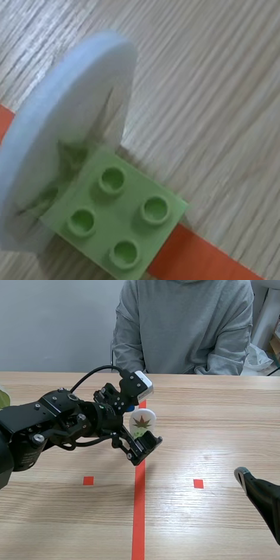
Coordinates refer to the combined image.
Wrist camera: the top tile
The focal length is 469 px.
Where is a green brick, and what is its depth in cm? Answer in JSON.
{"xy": [118, 215], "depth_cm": 14.7}
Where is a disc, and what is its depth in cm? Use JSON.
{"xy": [58, 138], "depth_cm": 10.8}
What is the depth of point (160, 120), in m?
0.178
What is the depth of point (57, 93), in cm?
9.9
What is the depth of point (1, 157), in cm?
9.8
